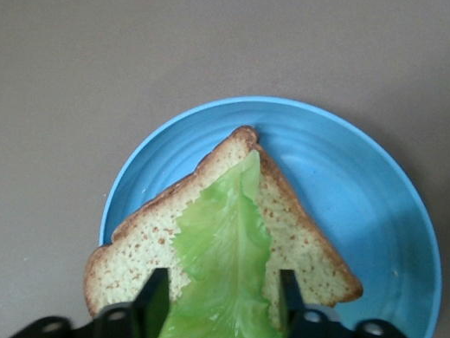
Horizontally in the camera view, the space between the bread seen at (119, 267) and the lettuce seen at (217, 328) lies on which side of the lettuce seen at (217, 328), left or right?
left
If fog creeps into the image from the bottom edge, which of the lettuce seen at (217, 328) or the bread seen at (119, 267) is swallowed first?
the lettuce
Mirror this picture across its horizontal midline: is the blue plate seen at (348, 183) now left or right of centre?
right
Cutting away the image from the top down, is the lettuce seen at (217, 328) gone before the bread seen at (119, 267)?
no
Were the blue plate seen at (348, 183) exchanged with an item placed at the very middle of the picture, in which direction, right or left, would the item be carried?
right
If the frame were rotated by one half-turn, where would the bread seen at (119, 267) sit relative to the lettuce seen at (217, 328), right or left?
right
